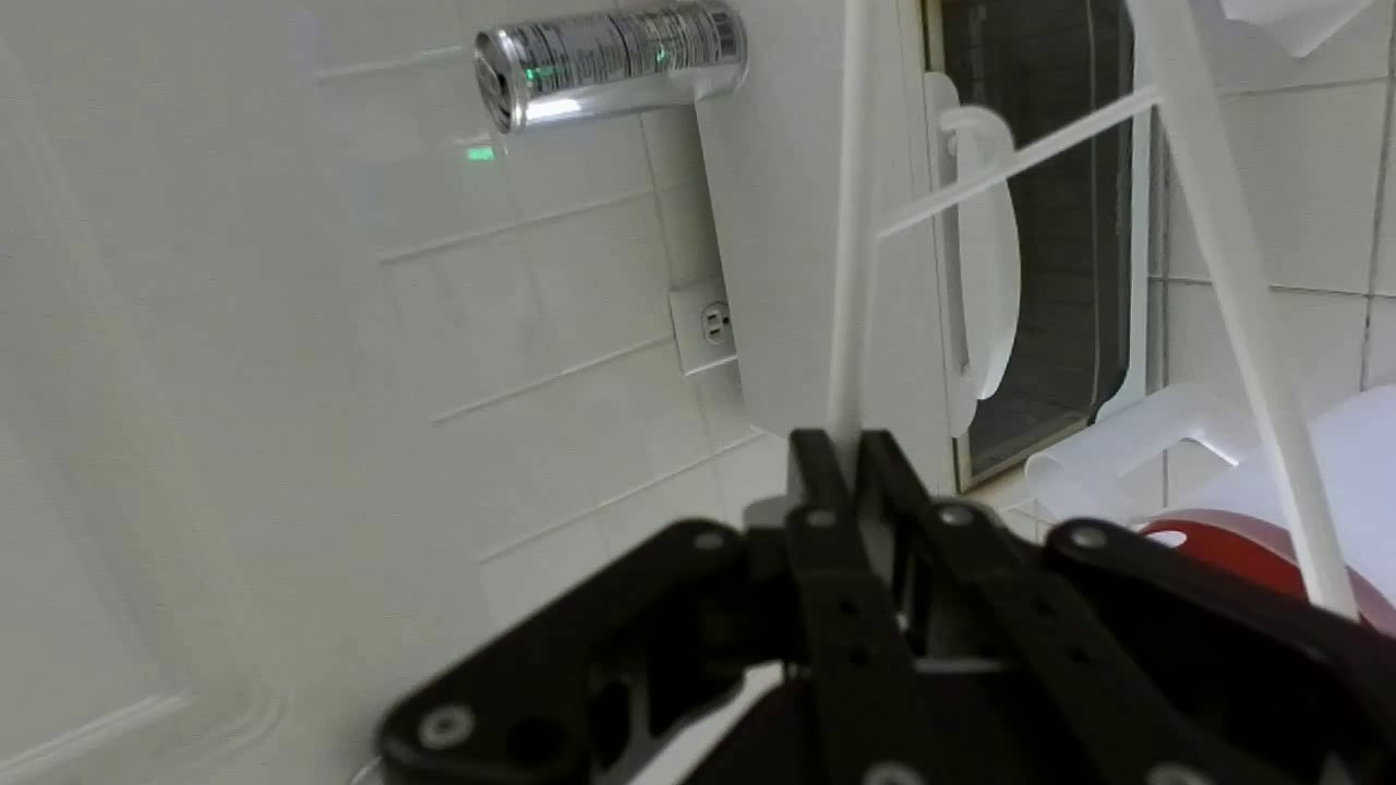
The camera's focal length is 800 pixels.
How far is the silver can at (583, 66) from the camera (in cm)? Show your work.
True size ≈ 16.2 cm
Endpoints: (479, 83), (745, 40)
Size in the image = sqrt((745 - 479)^2 + (83 - 40)^2) = 269 px
Depth = focal length * true size / size in the image = 800 * 16.2 / 269 = 48.2 cm
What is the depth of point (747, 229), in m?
0.568
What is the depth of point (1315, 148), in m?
0.434
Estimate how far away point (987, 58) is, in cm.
52.7
